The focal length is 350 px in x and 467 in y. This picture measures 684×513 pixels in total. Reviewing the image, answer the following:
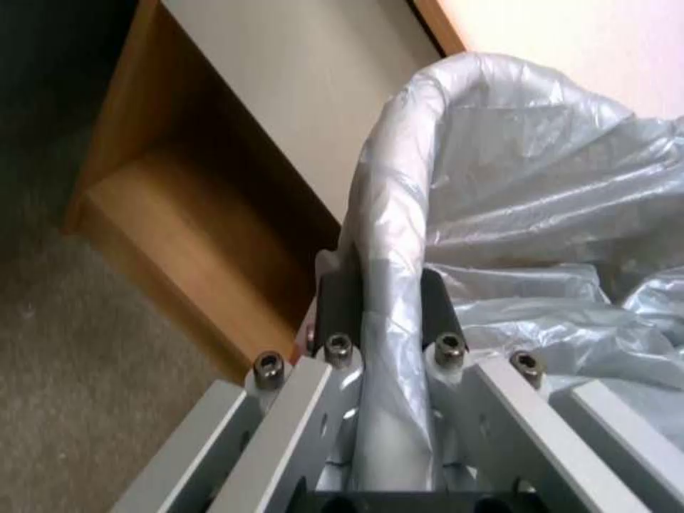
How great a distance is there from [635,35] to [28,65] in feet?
2.744

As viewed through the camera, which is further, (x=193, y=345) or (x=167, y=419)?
(x=193, y=345)

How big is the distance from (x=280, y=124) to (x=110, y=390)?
0.996 ft

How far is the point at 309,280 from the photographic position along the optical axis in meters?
0.621

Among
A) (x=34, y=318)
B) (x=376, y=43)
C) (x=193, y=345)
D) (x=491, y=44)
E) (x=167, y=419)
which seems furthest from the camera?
(x=491, y=44)

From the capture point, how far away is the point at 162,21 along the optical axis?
12.60 inches

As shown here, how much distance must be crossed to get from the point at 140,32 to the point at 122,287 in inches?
9.87

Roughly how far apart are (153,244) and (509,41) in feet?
1.881

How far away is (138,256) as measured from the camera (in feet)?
1.400

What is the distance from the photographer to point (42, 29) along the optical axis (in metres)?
0.405

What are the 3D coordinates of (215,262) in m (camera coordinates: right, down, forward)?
(-0.181, 0.008, 0.492)

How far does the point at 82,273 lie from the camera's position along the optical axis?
1.376ft

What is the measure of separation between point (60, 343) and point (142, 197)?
0.516ft

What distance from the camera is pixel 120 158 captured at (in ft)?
1.398

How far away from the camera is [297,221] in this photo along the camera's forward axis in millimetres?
666

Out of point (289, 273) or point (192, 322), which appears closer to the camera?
point (192, 322)

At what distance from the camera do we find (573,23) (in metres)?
0.524

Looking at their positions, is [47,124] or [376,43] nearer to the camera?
[376,43]

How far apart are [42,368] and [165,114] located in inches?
10.38

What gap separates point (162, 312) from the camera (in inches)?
18.42

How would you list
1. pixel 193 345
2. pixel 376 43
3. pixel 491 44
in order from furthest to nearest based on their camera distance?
pixel 491 44
pixel 193 345
pixel 376 43

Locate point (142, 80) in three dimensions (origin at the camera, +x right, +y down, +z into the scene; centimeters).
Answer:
(-20.9, -13.6, 35.7)

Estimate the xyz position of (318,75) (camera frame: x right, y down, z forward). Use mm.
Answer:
(-21, -115, 295)
